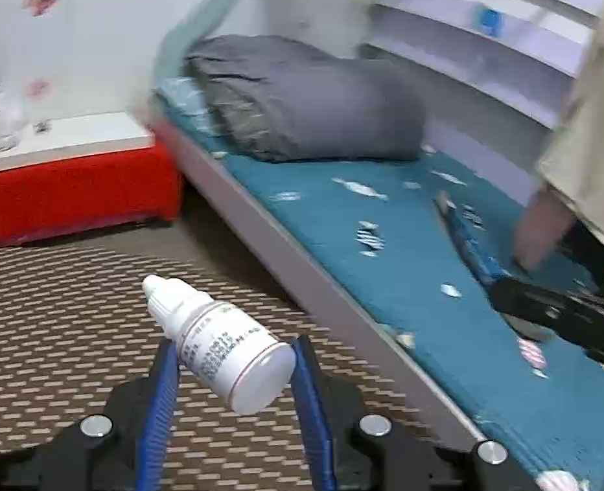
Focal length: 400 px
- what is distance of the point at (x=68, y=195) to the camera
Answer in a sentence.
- The point at (x=68, y=195) is at a depth of 119.1 cm.
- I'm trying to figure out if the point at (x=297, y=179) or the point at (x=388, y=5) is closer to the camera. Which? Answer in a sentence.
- Looking at the point at (x=297, y=179) and the point at (x=388, y=5), the camera sits closer to the point at (x=297, y=179).
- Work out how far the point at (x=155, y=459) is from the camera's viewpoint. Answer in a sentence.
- The estimated depth of the point at (x=155, y=459) from the camera is 7.0 cm.
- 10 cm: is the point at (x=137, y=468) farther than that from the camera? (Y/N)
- N
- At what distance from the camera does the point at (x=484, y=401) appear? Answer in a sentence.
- The point at (x=484, y=401) appears at a camera distance of 66.3 cm.
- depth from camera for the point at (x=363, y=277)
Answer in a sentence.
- The photo places the point at (x=363, y=277) at a depth of 89.8 cm.
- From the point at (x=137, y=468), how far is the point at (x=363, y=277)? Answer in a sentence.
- Measured point to point, the point at (x=137, y=468) and the point at (x=363, y=277) are 85.5 cm apart.
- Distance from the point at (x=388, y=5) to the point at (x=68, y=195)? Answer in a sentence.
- The real-world distance between the point at (x=68, y=195) and the point at (x=388, y=5) is approximately 182.1 cm.
